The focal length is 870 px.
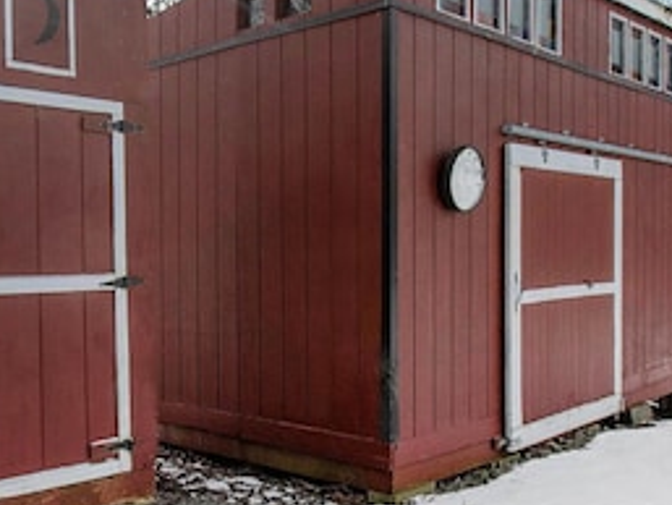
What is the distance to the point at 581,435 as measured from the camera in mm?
5740

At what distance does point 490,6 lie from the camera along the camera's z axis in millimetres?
4741

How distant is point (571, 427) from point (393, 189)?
7.20 feet

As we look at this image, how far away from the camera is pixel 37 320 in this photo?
11.0 ft

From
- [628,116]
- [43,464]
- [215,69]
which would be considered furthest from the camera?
[628,116]

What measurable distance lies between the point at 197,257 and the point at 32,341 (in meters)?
1.87

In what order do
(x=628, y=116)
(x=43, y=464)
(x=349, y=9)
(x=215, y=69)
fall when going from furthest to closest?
(x=628, y=116)
(x=215, y=69)
(x=349, y=9)
(x=43, y=464)

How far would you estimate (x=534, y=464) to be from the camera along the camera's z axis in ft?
16.3

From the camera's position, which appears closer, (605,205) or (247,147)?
(247,147)

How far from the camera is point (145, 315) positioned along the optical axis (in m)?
3.70

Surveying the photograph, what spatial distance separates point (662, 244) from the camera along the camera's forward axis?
21.5ft

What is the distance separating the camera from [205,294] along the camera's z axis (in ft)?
16.7

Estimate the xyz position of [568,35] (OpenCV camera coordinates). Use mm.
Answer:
(1435, -1345, 5427)

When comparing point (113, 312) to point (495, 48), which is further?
point (495, 48)

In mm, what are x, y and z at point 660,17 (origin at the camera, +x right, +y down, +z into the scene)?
(2373, -1730, 6455)

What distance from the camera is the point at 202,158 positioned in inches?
201

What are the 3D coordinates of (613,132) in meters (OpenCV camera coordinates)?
(1.85, -0.81, 5.88)

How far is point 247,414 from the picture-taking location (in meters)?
4.83

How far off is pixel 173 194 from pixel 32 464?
2279 millimetres

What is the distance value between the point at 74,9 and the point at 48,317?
1.24 meters

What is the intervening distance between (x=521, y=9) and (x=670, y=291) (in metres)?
2.78

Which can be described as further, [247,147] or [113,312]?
[247,147]

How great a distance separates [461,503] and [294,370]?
1070mm
